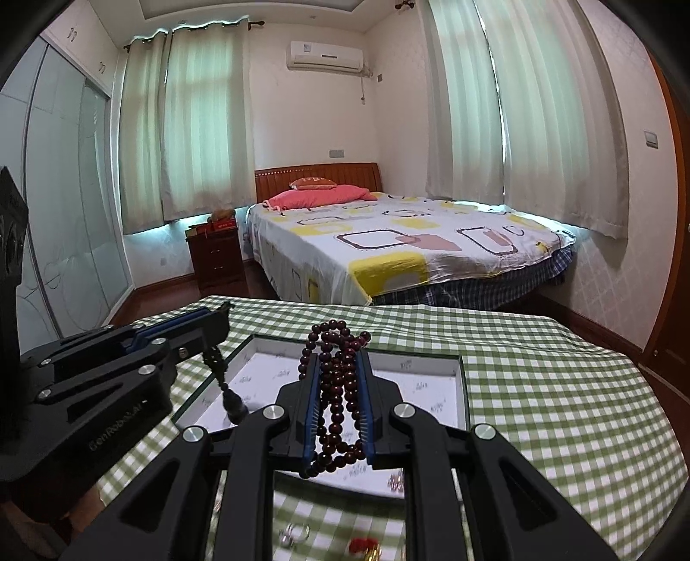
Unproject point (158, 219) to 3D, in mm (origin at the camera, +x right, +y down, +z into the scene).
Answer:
(-1596, -696, 1912)

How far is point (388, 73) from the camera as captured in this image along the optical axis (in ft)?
6.695

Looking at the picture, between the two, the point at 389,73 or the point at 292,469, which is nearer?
the point at 292,469

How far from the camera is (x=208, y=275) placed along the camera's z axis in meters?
2.097

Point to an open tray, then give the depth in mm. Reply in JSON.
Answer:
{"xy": [461, 375], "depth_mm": 305}

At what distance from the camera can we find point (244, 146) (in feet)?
6.705

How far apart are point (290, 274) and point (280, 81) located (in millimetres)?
2350

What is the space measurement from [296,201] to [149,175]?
1.403 metres

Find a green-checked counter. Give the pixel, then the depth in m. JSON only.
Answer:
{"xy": [539, 389], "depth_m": 0.283}

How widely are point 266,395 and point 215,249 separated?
6.599ft

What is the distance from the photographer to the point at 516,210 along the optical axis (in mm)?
1350

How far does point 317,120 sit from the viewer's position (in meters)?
2.345

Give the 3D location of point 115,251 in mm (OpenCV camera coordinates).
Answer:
(-2095, -425, 1831)

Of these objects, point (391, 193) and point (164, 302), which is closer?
point (164, 302)

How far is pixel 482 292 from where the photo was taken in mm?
797

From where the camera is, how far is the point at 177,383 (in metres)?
0.358

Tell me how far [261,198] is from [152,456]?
8.019 ft

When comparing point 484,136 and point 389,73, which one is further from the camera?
point 389,73

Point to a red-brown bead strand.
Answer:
[336,389]

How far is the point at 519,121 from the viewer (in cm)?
107.3
